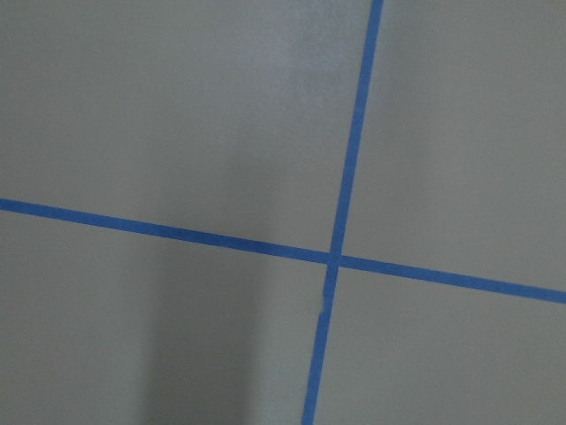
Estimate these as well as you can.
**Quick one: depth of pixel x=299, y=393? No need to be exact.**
I'd estimate 34 centimeters.

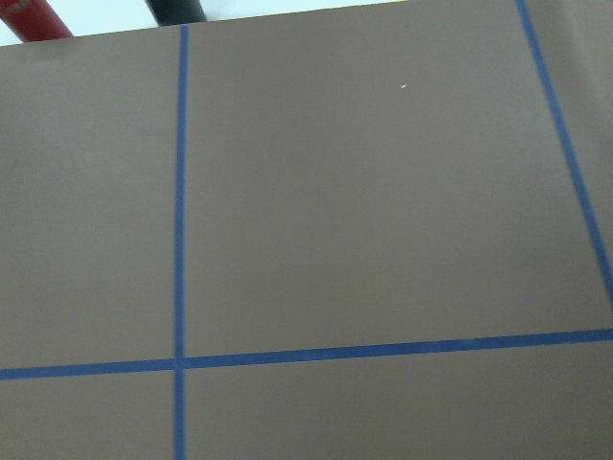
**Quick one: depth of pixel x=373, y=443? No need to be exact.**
I'd estimate 38 centimeters.

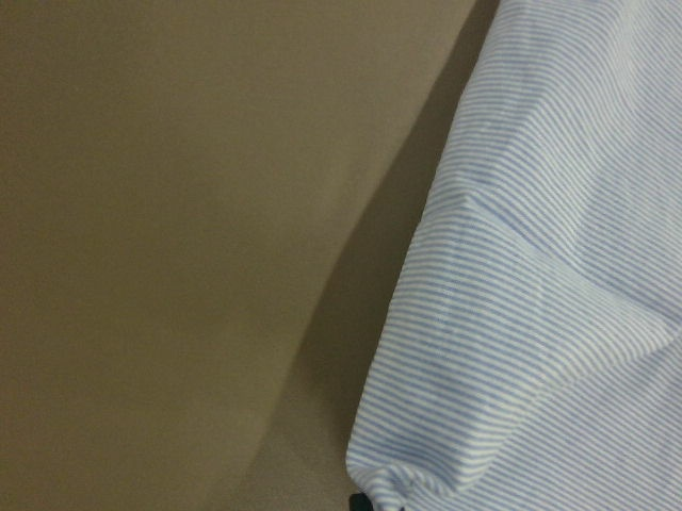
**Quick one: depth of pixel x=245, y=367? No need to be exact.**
I'd estimate 18 centimeters.

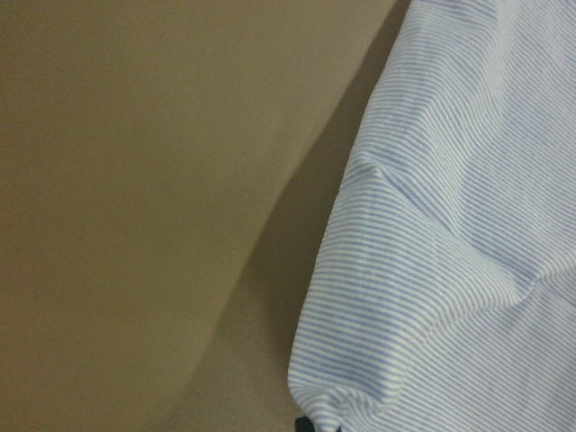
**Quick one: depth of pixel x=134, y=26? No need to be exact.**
I'd estimate 19 centimeters.

